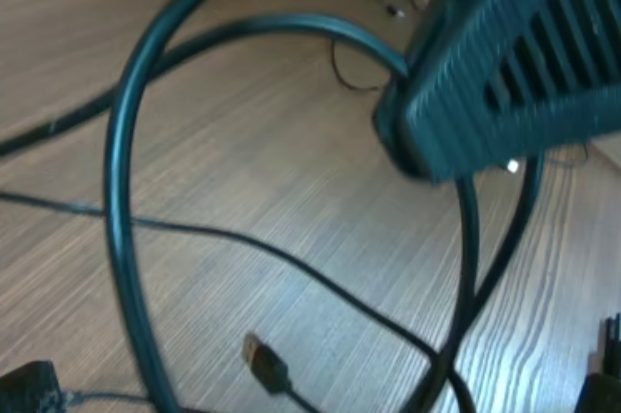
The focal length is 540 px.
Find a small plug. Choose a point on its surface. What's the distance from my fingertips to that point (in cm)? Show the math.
Where the fingertips would meet: pixel (319, 395), depth ≈ 9.5 cm
Small plug: pixel (267, 367), depth ≈ 41.1 cm
Ahead = object depth - fingertip depth = 41.1 - 9.5 = 31.6 cm
Right of the fingertips ≈ -4.3 cm
Down from the fingertips ≈ 9.0 cm
Straight-line distance = sqrt(ahead^2 + right^2 + down^2) = sqrt(31.6^2 + (-4.3)^2 + 9.0^2) = 33.1 cm
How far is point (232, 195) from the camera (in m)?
0.49
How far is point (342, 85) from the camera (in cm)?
67.2
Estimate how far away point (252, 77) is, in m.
0.60
